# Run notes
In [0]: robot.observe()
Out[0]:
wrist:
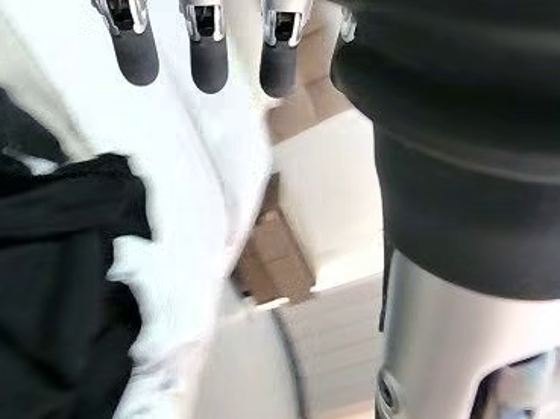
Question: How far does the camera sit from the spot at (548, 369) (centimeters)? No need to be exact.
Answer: 9 centimeters

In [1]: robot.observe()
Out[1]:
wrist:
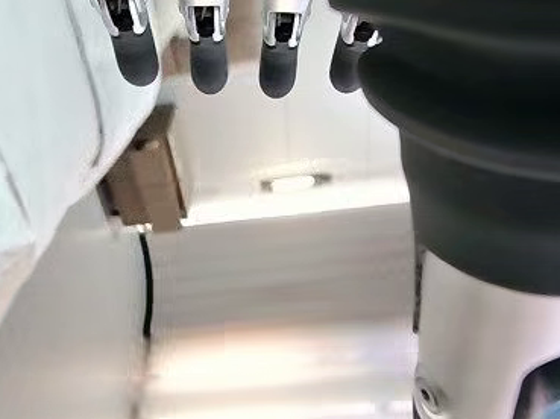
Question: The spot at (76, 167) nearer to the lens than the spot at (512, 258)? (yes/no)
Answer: No

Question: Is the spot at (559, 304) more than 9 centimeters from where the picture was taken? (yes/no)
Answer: No

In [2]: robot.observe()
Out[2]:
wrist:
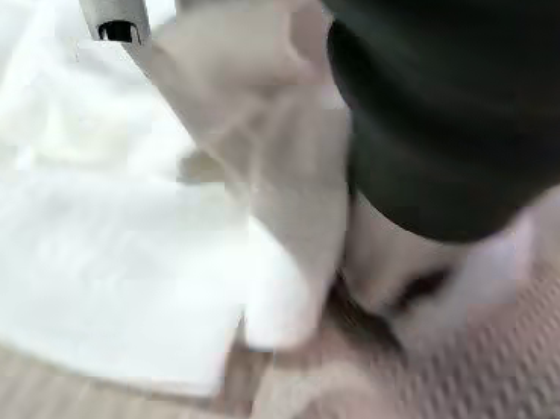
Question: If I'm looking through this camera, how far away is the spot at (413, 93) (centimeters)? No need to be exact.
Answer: 6 centimeters

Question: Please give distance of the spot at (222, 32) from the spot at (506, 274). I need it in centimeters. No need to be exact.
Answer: 8 centimeters

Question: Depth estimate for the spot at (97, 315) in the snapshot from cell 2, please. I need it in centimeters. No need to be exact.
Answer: 9 centimeters

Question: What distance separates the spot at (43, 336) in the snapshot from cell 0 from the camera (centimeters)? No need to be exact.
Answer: 23 centimeters

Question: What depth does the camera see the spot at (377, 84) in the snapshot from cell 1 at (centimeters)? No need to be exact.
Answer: 7 centimeters

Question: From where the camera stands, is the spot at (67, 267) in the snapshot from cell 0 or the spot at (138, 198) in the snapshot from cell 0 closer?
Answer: The spot at (67, 267) in the snapshot from cell 0

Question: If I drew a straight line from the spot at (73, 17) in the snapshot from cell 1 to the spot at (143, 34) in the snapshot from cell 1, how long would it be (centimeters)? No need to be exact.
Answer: 74 centimeters

